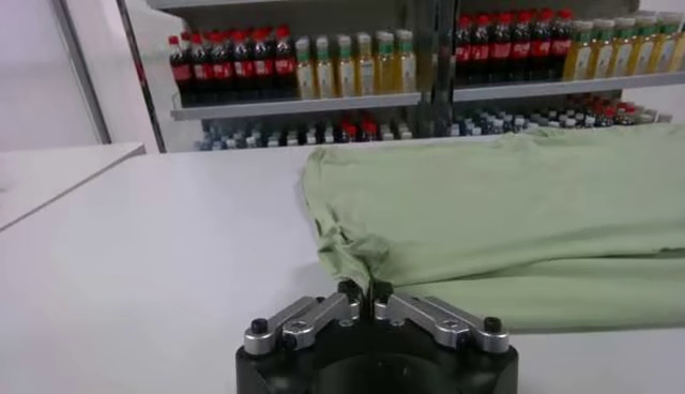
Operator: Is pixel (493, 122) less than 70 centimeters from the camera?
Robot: no
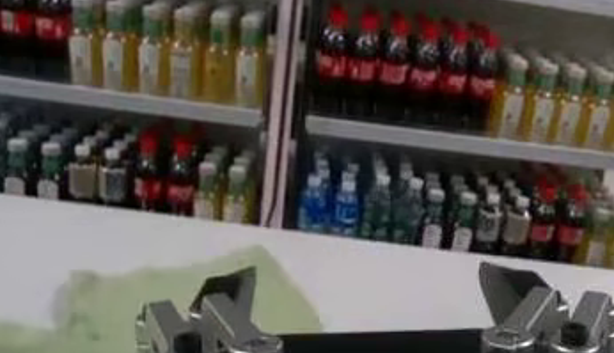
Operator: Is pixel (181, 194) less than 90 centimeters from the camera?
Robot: no
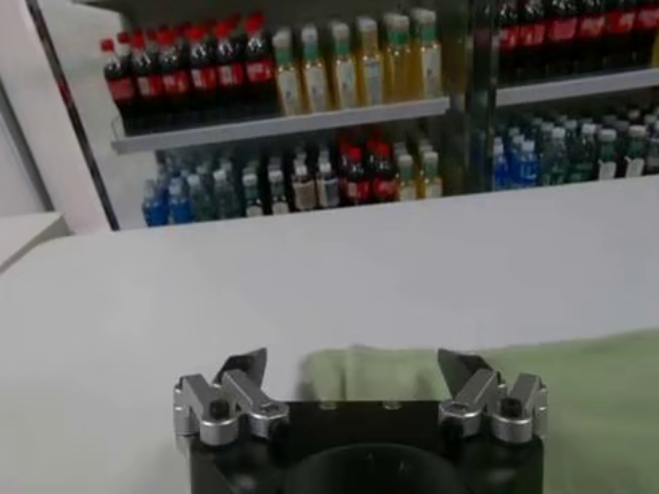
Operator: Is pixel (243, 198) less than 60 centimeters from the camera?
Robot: no
